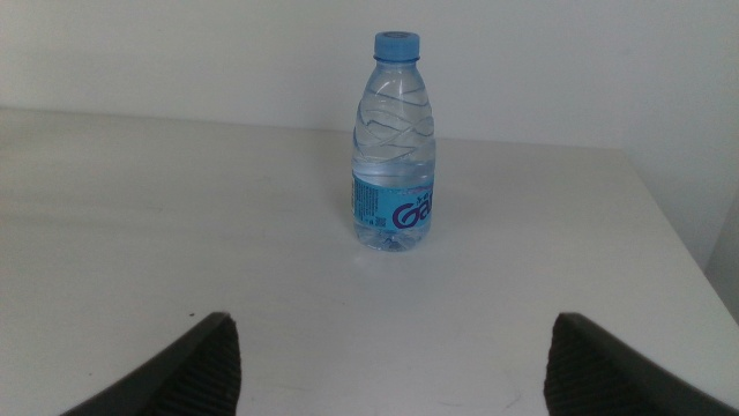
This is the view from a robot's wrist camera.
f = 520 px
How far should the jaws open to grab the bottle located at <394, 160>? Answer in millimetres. It measures about 61 mm.
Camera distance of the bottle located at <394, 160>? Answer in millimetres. It's 383 mm away.
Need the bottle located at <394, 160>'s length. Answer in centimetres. Maybe 16.7 cm.
